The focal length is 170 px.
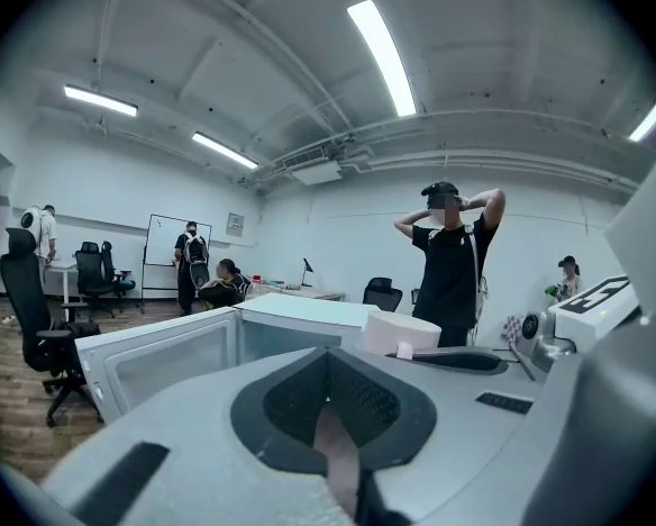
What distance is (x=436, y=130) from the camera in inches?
73.00

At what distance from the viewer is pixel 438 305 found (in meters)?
0.796

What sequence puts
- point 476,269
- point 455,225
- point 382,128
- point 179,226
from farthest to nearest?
1. point 179,226
2. point 382,128
3. point 455,225
4. point 476,269

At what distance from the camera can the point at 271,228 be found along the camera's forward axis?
164.21 inches

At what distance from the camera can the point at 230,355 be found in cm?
39.0

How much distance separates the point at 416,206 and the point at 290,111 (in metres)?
2.507

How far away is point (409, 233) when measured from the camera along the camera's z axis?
3.450 feet

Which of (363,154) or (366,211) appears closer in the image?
(363,154)

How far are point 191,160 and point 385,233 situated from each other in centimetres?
421.6

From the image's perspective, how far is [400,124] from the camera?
2.039 metres

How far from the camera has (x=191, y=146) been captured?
246.6cm

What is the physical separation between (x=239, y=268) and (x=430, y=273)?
4.422m

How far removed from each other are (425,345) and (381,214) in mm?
2890

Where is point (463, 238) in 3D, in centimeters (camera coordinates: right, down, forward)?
(71.6, -12.9, 76.0)

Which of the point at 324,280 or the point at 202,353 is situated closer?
the point at 202,353

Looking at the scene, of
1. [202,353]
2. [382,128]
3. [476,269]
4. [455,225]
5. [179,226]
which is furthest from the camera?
[179,226]

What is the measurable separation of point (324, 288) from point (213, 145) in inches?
122.20

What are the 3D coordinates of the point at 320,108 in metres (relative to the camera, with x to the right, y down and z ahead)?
(-0.100, -2.330, 2.039)

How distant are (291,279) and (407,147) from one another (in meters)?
3.300

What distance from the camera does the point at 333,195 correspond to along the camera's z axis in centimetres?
331.9

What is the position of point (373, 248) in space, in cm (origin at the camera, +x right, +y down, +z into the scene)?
(75.8, -23.5, 277.3)

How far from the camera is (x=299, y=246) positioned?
359.2cm
